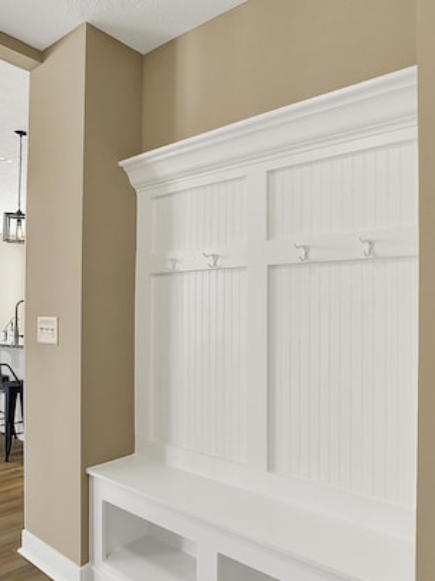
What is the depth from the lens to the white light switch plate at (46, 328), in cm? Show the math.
Edges: (47, 316), (47, 344)
Actual span across the view ≈ 14.9 cm
Apparent span = 344 - 316 = 28 px
Focal length ≈ 440 px
Distance = focal length * actual span / apparent span = 440 * 14.9 / 28 = 234.1 cm
